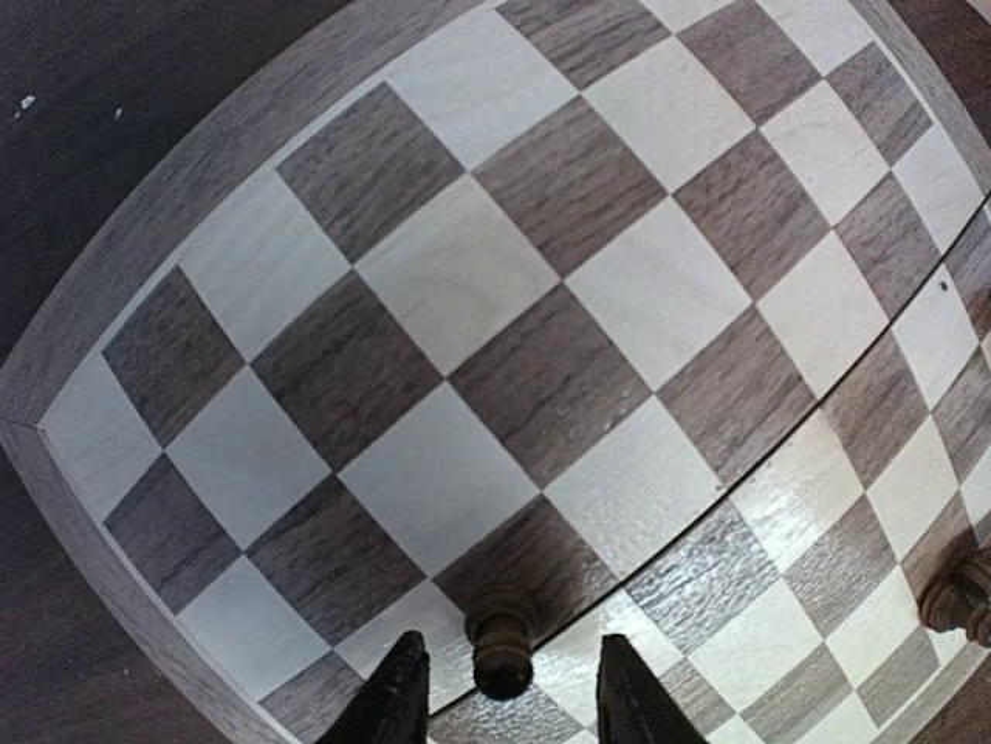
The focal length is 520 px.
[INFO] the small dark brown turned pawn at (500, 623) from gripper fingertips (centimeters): 0.8
